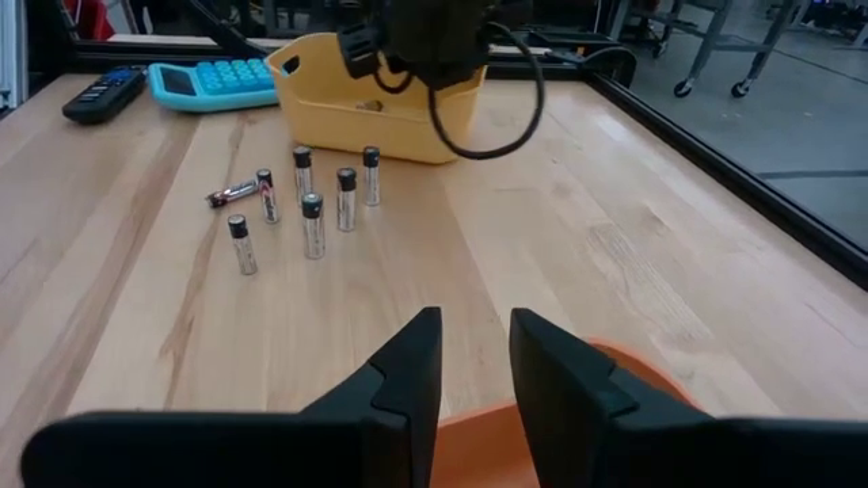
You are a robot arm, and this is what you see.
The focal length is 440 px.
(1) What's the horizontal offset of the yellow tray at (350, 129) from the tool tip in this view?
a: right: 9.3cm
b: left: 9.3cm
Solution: b
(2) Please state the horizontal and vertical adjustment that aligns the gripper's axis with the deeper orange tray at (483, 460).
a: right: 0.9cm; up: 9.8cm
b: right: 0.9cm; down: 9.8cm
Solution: b
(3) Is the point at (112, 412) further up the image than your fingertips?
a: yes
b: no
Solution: b
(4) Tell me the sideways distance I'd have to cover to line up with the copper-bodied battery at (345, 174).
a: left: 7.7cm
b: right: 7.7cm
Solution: a
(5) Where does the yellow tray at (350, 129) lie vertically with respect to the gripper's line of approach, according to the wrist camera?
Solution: up: 1.4cm
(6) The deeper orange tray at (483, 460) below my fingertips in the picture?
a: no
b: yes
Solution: b
